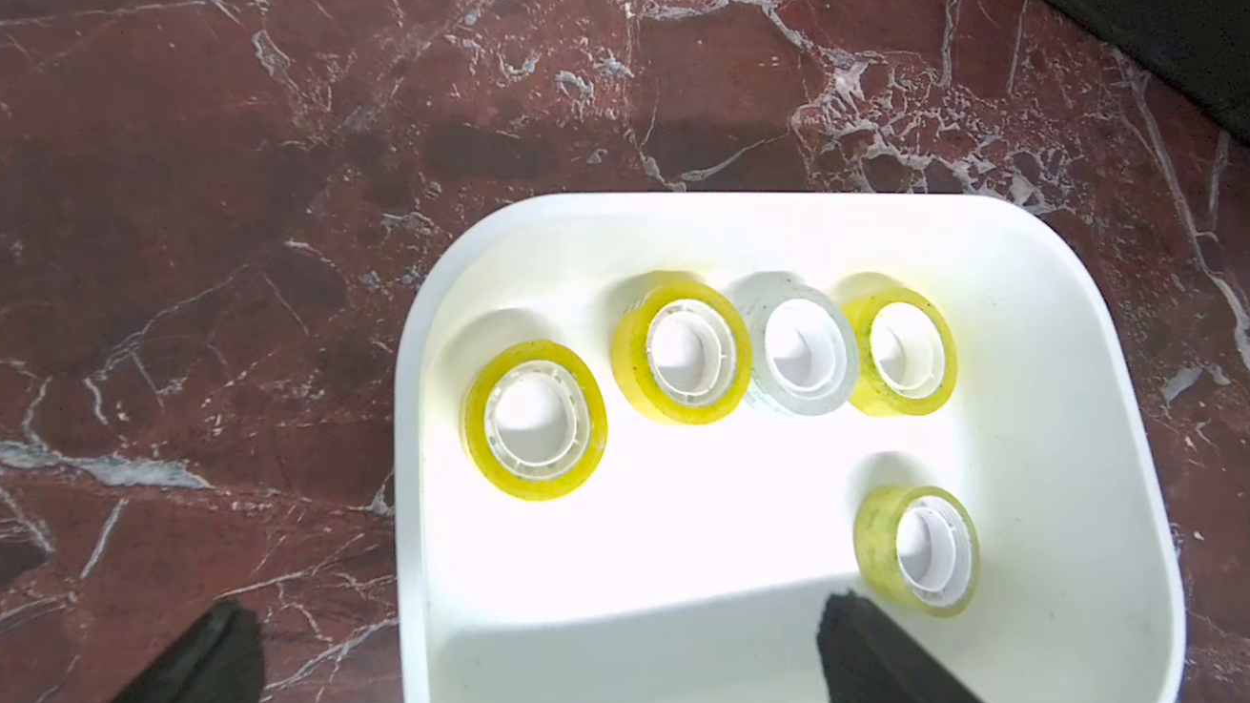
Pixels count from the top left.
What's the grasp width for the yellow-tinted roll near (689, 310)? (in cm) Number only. 5.2
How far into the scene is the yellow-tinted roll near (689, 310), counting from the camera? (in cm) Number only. 23.9
